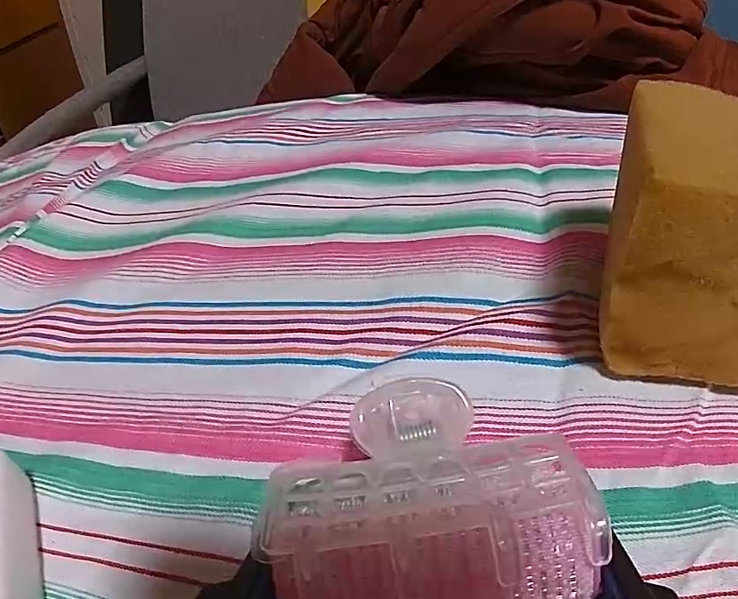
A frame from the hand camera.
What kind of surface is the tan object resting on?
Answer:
It is resting on a surface covered with a colourful striped sheet.
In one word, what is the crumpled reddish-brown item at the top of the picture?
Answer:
Cloth
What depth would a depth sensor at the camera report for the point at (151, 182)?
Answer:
29.9 cm
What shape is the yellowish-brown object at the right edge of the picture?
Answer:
It is a rectangular block with slightly rounded edges.
